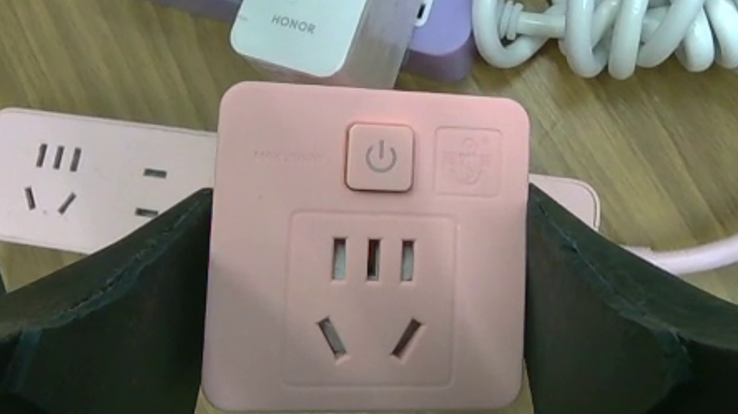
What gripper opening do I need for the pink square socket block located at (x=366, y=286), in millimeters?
roughly 57 mm

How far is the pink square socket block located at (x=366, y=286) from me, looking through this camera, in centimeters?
roughly 11.8 cm

